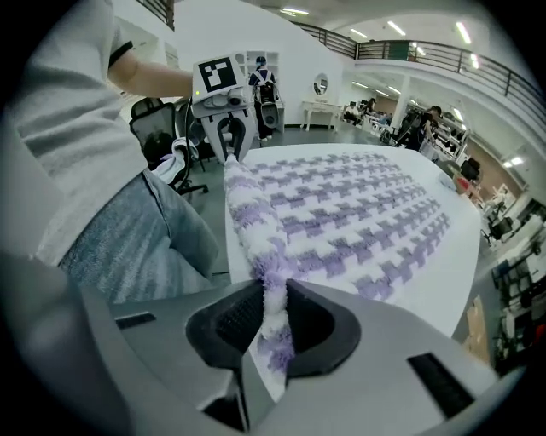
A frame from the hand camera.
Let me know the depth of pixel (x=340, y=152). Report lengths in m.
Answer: ~0.386 m
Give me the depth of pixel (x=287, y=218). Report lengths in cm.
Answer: ~20.9 cm
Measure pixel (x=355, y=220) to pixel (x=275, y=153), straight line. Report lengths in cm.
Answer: ~29.0 cm
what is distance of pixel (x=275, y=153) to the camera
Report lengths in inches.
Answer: ~14.3 in
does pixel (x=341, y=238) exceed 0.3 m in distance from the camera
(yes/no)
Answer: no
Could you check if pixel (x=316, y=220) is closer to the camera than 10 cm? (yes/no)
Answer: no
